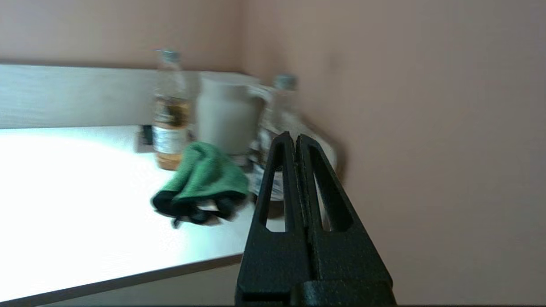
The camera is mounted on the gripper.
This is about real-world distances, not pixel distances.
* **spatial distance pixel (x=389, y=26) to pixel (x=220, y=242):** 36.0 cm
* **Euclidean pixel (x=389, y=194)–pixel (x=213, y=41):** 62.5 cm
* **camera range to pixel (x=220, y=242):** 42.5 cm
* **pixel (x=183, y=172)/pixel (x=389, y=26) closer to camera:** Pixel (x=389, y=26)
